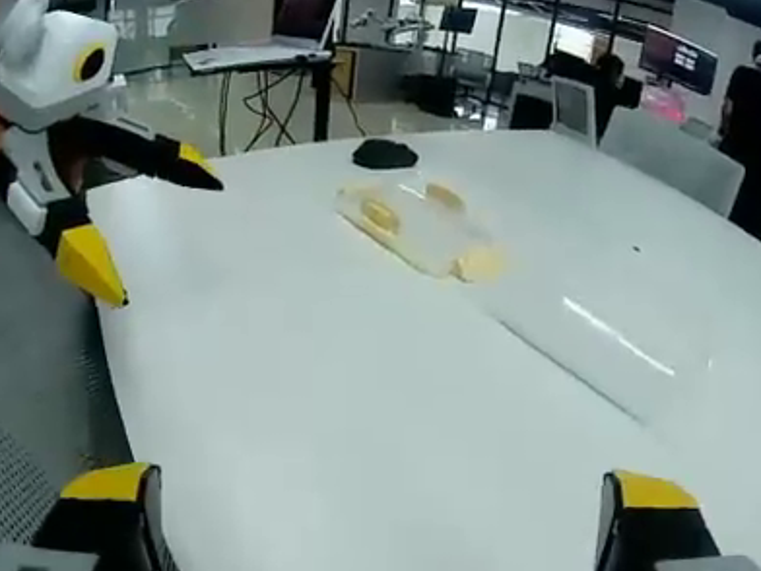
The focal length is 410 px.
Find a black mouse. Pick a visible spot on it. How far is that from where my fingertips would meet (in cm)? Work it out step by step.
Where the fingertips would meet: pixel (407, 440), depth: about 12.8 cm
Black mouse: pixel (377, 152), depth: about 59.8 cm
Ahead = object depth - fingertip depth = 59.8 - 12.8 = 47.0 cm
Right of the fingertips: about -0.5 cm
Down from the fingertips: about -23.9 cm
Distance = sqrt(ahead^2 + right^2 + down^2) = sqrt(47.0^2 + (-0.5)^2 + (-23.9)^2) = 52.7 cm
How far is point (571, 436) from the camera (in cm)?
23.3
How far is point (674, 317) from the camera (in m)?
0.357
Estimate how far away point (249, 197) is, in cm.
47.9
